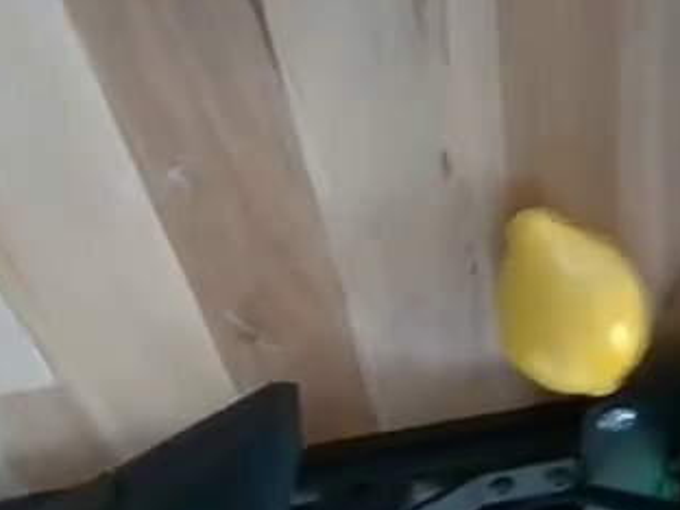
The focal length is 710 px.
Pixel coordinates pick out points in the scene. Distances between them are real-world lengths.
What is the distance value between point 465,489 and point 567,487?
37 mm

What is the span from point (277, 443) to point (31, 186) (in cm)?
13.3

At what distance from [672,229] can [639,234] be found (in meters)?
0.010

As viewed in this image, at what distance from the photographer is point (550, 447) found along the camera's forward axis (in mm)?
240

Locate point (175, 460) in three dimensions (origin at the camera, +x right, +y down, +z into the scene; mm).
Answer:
(-18, 23, 80)

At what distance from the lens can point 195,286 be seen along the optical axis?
0.720ft

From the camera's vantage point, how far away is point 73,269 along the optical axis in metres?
0.216

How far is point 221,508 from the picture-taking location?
0.080m

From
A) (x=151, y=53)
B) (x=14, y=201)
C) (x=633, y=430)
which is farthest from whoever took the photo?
(x=633, y=430)

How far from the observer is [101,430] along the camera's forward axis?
25.6 centimetres

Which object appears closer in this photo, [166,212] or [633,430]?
[166,212]

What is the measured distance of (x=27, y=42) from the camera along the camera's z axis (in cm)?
17.8

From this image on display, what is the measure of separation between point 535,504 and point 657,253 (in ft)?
0.354

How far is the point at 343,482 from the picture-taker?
0.253 metres

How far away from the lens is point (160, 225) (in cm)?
20.7

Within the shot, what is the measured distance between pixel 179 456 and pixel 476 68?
5.15 inches

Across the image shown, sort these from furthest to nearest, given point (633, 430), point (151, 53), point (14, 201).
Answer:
point (633, 430)
point (14, 201)
point (151, 53)

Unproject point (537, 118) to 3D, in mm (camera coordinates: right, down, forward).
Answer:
(53, -37, 186)

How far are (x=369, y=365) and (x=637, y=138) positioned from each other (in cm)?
11.3

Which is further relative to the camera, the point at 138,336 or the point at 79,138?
the point at 138,336

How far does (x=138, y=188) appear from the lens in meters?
0.200

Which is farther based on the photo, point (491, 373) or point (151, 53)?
point (491, 373)

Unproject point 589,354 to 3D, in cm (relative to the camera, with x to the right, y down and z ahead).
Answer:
(7.3, 2.9, 19.8)
